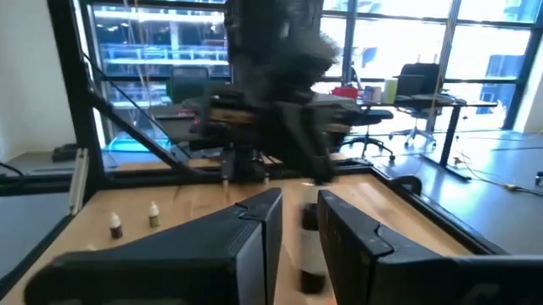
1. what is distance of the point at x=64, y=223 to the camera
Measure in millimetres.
532
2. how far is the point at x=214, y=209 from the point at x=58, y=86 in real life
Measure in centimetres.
332.0
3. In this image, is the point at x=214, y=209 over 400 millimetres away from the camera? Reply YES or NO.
YES
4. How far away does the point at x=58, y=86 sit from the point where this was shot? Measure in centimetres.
292.8
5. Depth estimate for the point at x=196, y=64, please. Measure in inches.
134.5
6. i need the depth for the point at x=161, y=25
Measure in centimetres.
321.5
